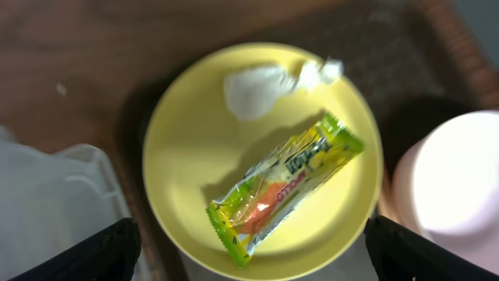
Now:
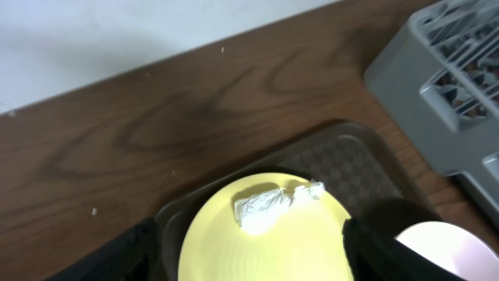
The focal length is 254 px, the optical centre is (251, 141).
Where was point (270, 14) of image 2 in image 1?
out of view
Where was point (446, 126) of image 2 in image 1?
out of view
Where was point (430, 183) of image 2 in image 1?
[486, 82]
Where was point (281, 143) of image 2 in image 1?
[293, 19]
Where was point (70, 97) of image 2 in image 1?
out of view
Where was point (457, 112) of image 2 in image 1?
out of view
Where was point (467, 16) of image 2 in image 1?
out of view
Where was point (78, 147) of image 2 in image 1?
[43, 13]
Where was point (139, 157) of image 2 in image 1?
[116, 28]
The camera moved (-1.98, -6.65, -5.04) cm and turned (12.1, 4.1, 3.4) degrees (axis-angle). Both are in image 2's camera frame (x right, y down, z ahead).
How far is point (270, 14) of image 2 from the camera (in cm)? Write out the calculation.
In image 1: out of view, so can't triangulate
Depth by eye ≈ 37.4 cm
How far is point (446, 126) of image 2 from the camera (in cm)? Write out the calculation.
In image 1: out of view, so can't triangulate
Depth by eye ≈ 27.1 cm
